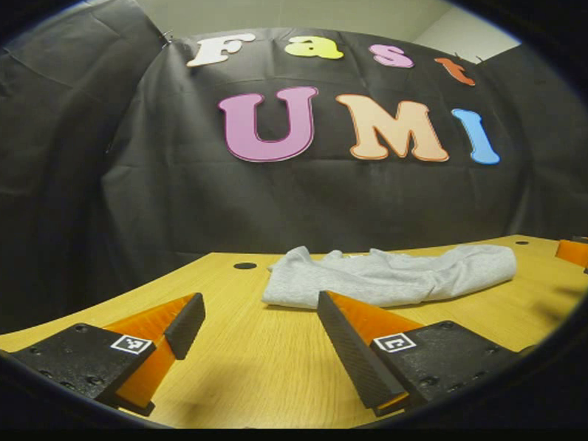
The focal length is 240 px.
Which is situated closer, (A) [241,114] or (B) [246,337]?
(B) [246,337]

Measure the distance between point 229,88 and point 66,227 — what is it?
0.682m

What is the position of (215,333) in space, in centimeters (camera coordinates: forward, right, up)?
(26.2, -9.6, -16.9)

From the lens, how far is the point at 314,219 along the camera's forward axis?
0.654m

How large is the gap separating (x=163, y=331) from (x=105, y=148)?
730 millimetres

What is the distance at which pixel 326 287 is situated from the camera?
1.139ft

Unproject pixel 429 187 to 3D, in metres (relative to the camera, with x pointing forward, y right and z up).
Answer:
(0.653, 0.432, 0.111)

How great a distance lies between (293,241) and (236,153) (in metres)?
0.326

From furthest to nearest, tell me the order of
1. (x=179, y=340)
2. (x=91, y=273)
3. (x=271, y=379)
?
(x=91, y=273) → (x=271, y=379) → (x=179, y=340)

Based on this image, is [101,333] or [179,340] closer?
[101,333]

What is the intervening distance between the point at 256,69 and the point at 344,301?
2.629ft

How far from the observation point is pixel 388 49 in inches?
25.17

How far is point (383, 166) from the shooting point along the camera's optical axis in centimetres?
64.6

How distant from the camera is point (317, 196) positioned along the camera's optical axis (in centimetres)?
64.9

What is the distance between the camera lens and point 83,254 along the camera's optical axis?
1.543ft

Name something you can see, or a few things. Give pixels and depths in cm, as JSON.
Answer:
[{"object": "wooden table", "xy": [247, 366], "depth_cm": 19.9}, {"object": "light grey garment", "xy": [388, 277], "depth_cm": 37.9}]

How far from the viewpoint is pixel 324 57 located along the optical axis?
0.623m

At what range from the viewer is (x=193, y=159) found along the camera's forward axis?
2.047ft
